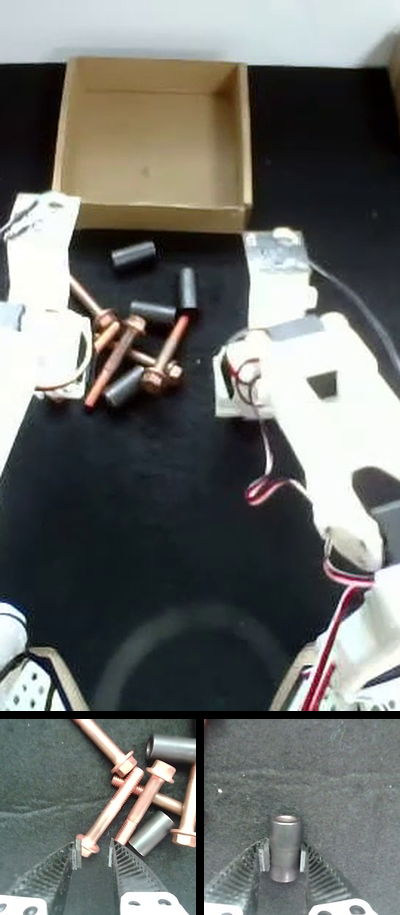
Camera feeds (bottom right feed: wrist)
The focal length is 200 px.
Q: What's the depth to the spot at (x=309, y=893)?
A: 86 mm
Q: From this vantage point, how far off is the short grey sleeve at (x=285, y=840)?
A: 106 mm
Q: Which object, the spot at (x=339, y=903) or the spot at (x=359, y=871), has more distance to the camera?
A: the spot at (x=359, y=871)
Q: Tell me how far into the scene the spot at (x=265, y=763) sits, measured from the camera.
A: 109 mm
Q: depth from camera for the spot at (x=270, y=880)
A: 130 mm
Q: For this image, determine the depth of the spot at (x=226, y=831).
A: 120 mm
Q: Please tell me the depth of the spot at (x=259, y=869) as seen from the camera.
A: 106 mm
Q: What is the distance between the spot at (x=270, y=880) and the short grey sleeve at (x=285, y=840), measured point to point?
A: 39 mm
